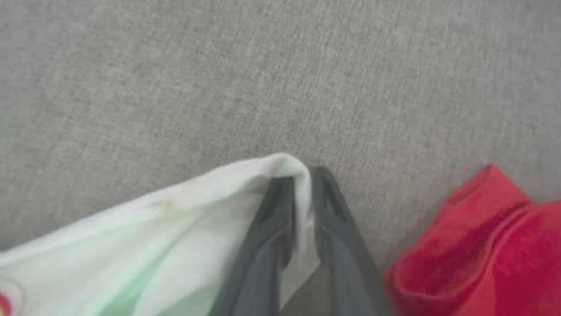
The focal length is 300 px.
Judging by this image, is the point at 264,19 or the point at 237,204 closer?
the point at 237,204

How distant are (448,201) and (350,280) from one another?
5.5 centimetres

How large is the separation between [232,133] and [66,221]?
60mm

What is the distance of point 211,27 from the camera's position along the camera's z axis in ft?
0.384

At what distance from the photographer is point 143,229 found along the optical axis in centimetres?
9.1

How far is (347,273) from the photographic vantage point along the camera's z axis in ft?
0.207

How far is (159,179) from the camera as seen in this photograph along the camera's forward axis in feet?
0.340

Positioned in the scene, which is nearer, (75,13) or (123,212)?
(123,212)

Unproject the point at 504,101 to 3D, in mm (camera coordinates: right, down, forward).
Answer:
(90, -23, 108)

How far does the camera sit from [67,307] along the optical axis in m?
0.091

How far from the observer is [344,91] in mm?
108

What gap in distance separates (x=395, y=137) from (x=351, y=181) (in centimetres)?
2.4

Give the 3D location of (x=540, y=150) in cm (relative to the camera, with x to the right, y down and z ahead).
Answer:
(10.2, -0.3, 10.3)

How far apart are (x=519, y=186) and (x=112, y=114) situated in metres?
0.150

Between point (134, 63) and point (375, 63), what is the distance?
0.295 feet

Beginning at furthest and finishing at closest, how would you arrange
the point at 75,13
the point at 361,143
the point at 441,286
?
the point at 75,13 > the point at 361,143 > the point at 441,286

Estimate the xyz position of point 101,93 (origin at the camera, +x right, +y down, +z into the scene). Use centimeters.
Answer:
(-6.3, -2.3, 11.3)

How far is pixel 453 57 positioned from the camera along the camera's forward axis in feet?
0.366

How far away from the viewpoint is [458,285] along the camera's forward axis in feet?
0.228

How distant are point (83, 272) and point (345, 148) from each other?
0.089 m

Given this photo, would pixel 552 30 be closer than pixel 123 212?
No

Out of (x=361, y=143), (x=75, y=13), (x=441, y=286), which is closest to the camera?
(x=441, y=286)

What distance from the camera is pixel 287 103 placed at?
0.354 feet
